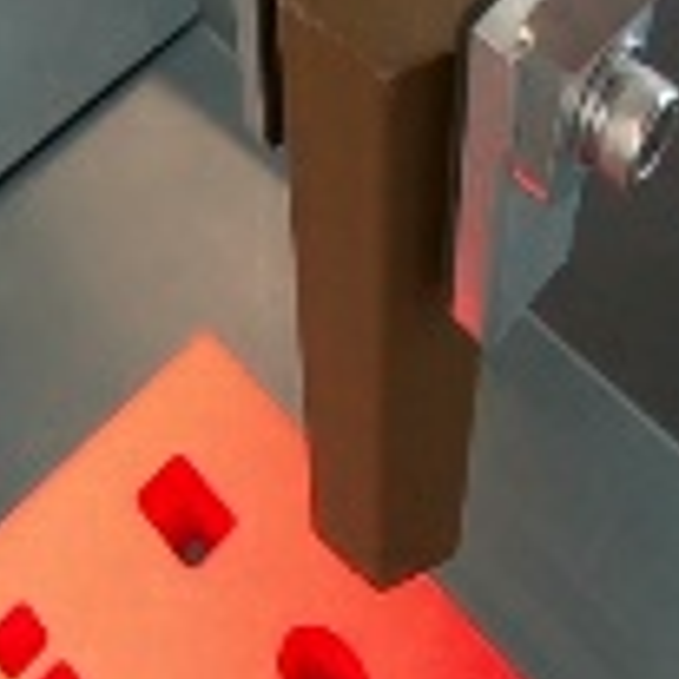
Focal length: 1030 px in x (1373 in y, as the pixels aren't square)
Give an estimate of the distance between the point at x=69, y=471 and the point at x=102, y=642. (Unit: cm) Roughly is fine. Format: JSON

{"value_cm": 6}

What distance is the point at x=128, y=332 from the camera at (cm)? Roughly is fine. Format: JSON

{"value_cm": 49}

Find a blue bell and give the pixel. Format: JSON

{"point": null}

